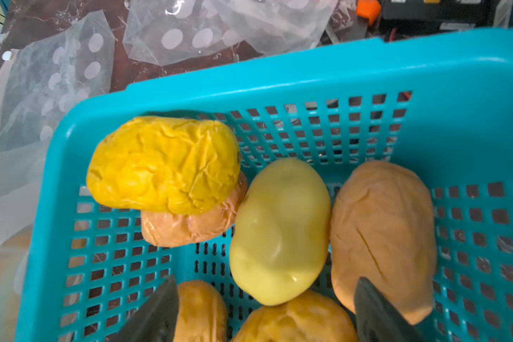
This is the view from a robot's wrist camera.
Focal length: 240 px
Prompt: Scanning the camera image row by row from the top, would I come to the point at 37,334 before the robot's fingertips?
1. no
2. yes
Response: 1

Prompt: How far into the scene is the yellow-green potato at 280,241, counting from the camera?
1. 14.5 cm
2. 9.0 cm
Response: 1

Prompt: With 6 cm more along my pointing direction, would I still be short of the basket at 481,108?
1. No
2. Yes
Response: 1

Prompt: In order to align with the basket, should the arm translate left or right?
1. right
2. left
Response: 1

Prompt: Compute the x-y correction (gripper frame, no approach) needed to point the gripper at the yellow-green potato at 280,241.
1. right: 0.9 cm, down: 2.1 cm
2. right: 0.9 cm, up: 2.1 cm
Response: 1

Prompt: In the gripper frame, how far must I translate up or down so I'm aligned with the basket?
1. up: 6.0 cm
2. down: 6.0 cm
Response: 1

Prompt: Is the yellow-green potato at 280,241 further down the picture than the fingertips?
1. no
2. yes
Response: 1

